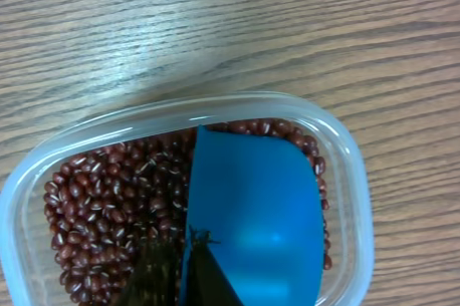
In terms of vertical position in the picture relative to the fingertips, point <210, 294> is further down.
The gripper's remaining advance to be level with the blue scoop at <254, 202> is 27mm.
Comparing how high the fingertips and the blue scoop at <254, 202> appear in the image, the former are lower.
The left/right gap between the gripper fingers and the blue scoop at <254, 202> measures 25mm to the right.
